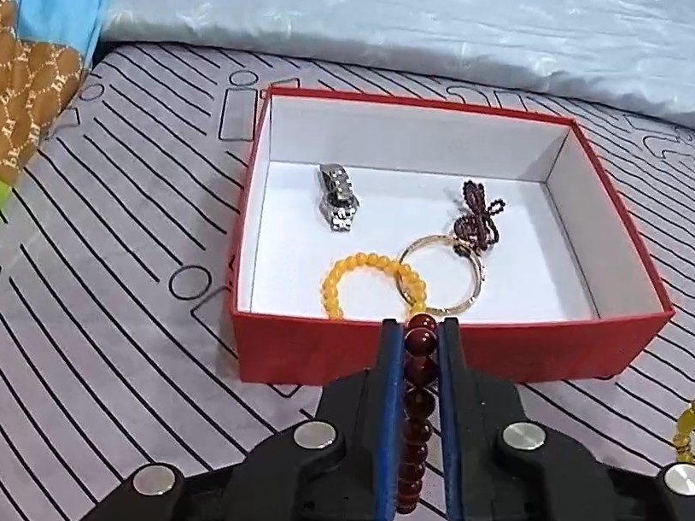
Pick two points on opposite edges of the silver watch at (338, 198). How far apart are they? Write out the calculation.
Actual span ≈ 4.7 cm
Edge pixels: (336, 164), (340, 231)
Span in the image = sqrt((340 - 336)^2 + (231 - 164)^2) = 67 px
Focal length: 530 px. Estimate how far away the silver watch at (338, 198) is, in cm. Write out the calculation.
Distance = focal length * actual span / span in the image = 530 * 4.7 / 67 = 37.2 cm
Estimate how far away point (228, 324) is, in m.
0.274
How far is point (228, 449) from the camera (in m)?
0.222
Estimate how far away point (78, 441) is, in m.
0.199
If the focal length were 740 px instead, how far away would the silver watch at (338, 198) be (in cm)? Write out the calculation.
Distance = focal length * actual span / span in the image = 740 * 4.7 / 67 = 51.9 cm
